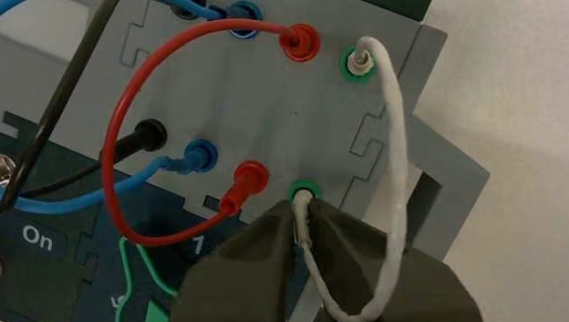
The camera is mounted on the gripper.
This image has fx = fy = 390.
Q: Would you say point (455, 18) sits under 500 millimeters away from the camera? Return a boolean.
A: True
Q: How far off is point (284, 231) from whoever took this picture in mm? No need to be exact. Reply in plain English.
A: The estimated depth of point (284, 231) from the camera is 108 millimeters.
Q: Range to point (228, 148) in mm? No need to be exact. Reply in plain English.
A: Along the camera's viewing axis, point (228, 148) is 161 millimeters out.
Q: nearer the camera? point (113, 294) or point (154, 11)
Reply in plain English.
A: For point (113, 294) versus point (154, 11), closer to the camera is point (154, 11).
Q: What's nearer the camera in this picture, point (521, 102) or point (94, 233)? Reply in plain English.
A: When point (521, 102) and point (94, 233) are compared by distance to the camera, the closer is point (94, 233).
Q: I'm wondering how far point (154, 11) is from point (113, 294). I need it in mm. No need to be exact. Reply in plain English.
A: The 3D distance between point (113, 294) and point (154, 11) comes to 134 millimeters.
